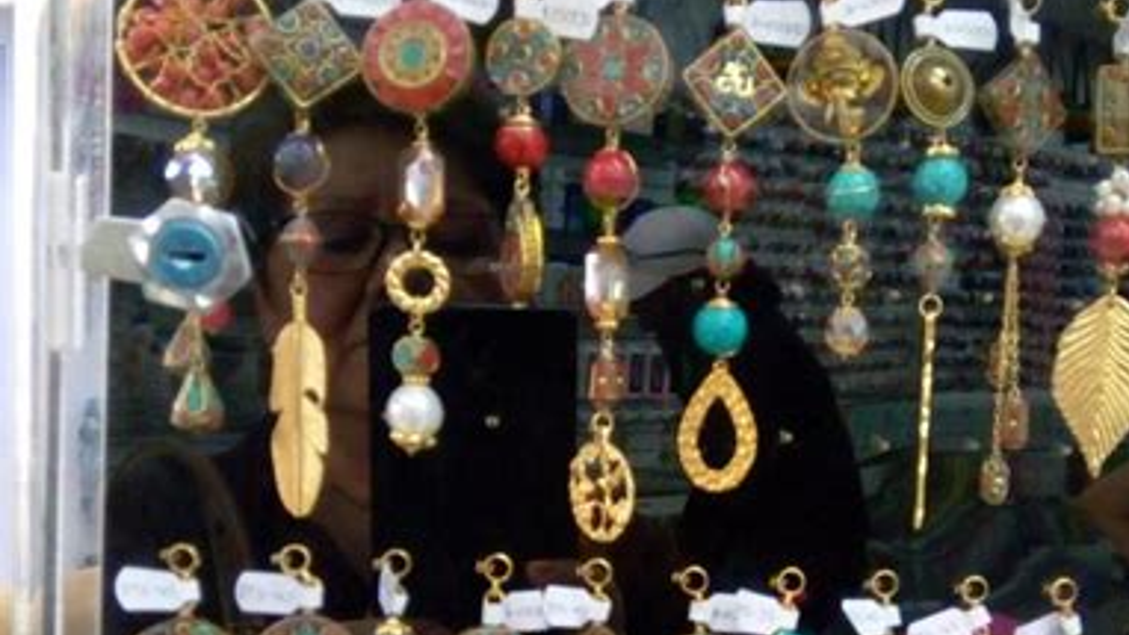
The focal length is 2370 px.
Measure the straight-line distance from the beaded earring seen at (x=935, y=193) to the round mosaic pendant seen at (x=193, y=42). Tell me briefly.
Around 172 mm.

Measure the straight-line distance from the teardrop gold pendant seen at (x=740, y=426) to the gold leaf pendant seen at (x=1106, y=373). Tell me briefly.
Around 90 mm.

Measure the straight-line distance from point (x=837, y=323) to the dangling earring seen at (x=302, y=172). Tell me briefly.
Around 130 mm.

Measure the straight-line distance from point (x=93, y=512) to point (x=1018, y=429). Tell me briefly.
Around 216 mm.

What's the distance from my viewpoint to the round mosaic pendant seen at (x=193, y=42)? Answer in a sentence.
Its depth is about 500 mm.

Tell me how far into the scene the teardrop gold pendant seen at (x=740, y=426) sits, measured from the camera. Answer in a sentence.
Its depth is about 554 mm.

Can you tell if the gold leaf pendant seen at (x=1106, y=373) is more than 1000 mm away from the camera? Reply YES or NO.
NO

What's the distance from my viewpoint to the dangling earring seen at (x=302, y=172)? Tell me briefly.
Roughly 512 mm from the viewpoint.

